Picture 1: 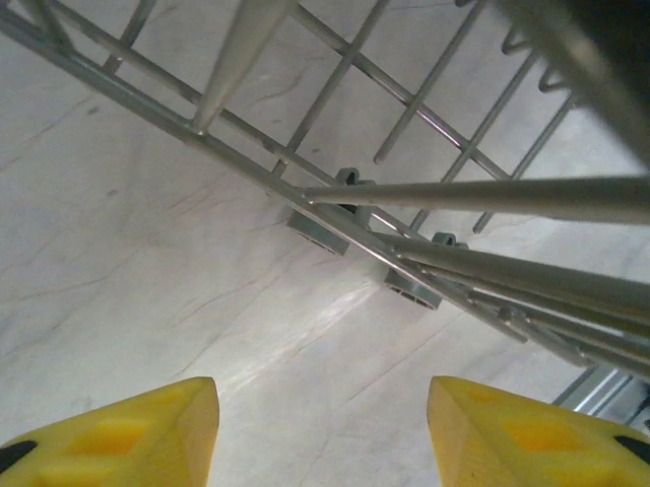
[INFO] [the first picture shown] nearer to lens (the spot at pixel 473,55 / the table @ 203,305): the table @ 203,305
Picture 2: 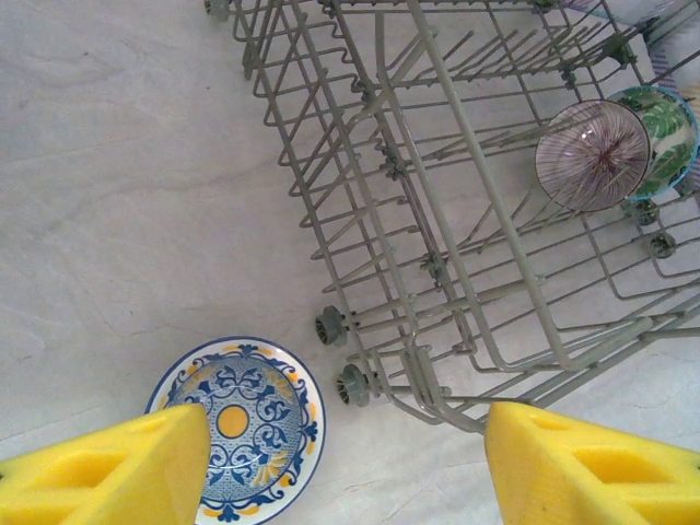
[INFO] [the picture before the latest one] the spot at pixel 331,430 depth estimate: 7.6 inches
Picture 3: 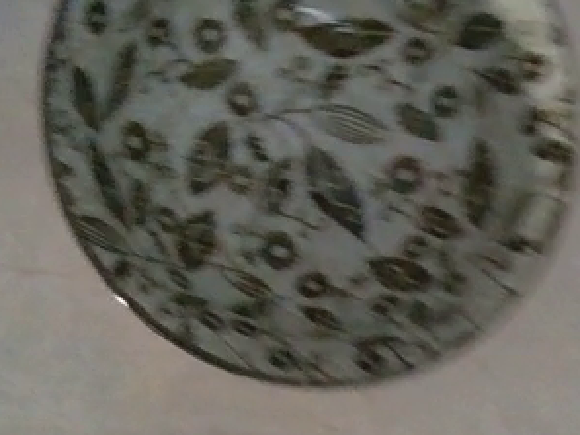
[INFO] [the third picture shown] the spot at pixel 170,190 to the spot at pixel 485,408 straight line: 4.5 inches
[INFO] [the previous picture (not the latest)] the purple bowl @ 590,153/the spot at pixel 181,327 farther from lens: the purple bowl @ 590,153
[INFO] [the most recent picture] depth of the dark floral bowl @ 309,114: 8.0 inches
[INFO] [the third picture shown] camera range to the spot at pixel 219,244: 7.6 inches
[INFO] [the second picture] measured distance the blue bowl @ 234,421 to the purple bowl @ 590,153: 17.8 inches
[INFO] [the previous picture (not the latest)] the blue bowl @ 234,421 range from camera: 12.8 inches
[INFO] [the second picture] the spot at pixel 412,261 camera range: 16.6 inches
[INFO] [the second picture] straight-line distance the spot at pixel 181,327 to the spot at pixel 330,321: 4.7 inches
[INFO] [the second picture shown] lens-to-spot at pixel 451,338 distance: 16.7 inches
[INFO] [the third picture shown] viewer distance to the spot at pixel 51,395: 8.4 inches
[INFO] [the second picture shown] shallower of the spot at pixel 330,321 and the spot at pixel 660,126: the spot at pixel 330,321
